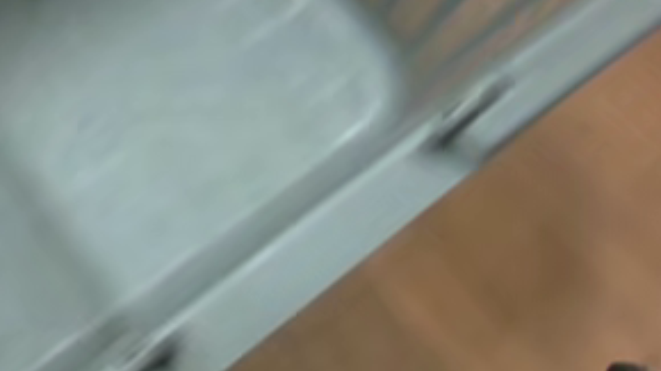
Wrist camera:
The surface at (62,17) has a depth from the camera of 0.427 metres.
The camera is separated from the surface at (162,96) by 0.431 metres.
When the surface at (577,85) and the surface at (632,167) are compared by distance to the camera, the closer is the surface at (577,85).
